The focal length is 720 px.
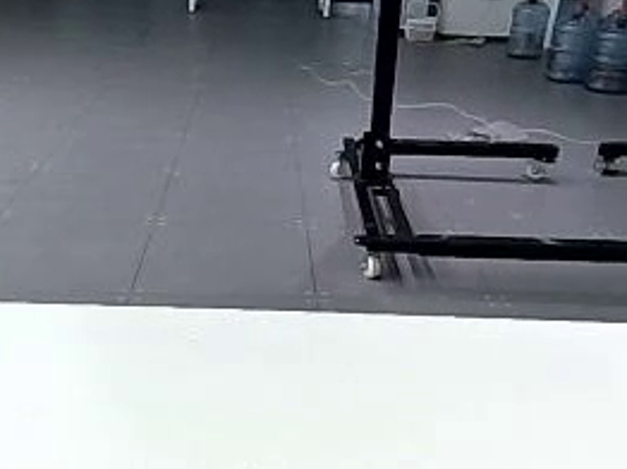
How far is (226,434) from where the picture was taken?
303mm

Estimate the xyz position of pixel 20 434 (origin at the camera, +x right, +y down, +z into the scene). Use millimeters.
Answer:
(-122, 83, 293)

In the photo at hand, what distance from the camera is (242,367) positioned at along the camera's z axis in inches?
13.68

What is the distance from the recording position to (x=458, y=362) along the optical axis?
1.200 feet

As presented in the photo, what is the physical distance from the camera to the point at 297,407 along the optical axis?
1.057 ft

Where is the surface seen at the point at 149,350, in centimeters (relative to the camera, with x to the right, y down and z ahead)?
(-8.1, 5.8, 35.4)

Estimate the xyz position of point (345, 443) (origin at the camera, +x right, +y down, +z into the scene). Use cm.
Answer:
(1.4, 8.9, 30.5)

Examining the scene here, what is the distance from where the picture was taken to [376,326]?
1.283 feet

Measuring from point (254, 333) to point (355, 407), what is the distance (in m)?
0.074

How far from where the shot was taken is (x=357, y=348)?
370 mm

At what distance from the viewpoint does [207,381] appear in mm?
335

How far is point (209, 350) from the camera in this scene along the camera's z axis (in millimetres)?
358

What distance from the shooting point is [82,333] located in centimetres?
36.3
